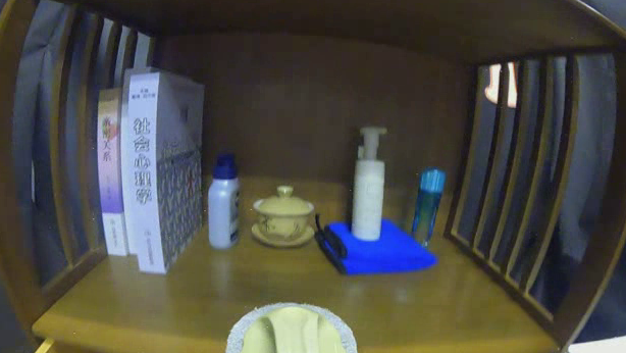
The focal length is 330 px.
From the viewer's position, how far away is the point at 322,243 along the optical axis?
1.473 ft

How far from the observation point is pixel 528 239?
34.4 cm

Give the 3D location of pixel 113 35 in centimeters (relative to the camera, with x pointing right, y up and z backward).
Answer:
(-24.7, 23.2, -34.1)

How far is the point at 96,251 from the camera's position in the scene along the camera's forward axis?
1.127 feet

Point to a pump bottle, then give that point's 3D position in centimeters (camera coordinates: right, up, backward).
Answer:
(368,184), at (7.7, -1.0, -46.3)

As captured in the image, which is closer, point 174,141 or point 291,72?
point 174,141

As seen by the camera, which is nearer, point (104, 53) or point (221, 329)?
point (221, 329)

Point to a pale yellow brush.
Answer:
[293, 352]

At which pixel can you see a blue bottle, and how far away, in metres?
[427,199], 0.455 metres

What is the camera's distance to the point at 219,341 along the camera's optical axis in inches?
9.24

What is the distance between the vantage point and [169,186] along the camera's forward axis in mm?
361

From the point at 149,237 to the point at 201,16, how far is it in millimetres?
344

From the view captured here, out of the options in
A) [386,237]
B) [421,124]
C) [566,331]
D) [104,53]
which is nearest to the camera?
[566,331]

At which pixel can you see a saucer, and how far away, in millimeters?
(283, 243), 434 millimeters

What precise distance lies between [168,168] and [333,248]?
23.5 centimetres

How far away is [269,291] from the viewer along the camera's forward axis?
0.325 meters

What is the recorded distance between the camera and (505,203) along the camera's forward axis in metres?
0.400

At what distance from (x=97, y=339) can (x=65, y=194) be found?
18.1 cm

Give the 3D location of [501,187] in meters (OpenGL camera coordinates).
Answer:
(0.271, -0.003, -0.433)

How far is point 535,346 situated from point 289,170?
1.452 feet

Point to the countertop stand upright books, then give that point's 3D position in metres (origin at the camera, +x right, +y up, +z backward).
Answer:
(160, 168), at (-0.158, 0.016, -0.328)

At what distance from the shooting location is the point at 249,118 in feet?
1.697

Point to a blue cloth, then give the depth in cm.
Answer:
[389, 254], 40.1 cm
